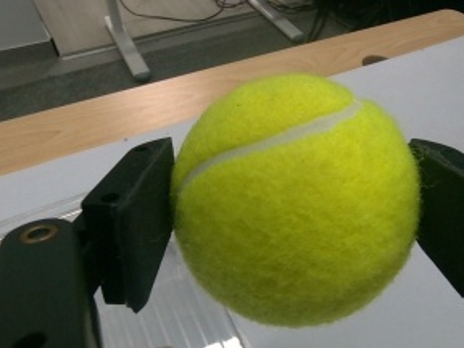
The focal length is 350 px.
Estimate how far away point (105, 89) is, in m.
1.437
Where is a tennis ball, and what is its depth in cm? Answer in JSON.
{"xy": [294, 195], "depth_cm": 7.5}
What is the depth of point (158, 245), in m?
0.093
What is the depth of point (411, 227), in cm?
8.8
